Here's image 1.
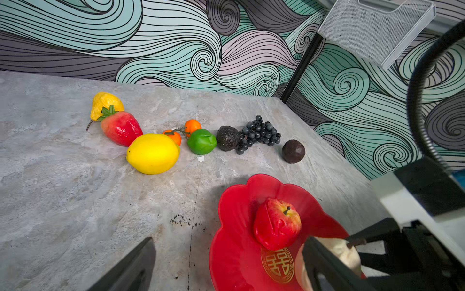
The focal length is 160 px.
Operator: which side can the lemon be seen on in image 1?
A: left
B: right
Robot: A: left
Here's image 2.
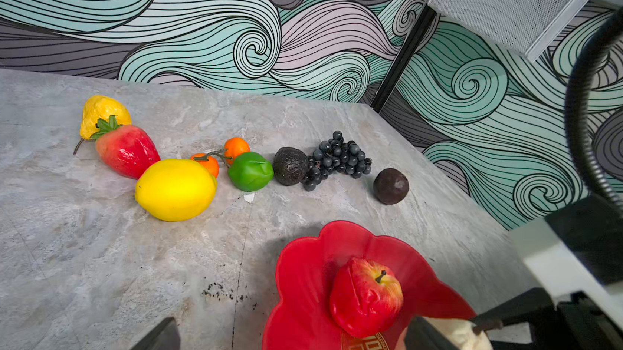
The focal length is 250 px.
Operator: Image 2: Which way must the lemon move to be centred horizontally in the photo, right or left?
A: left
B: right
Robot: B: right
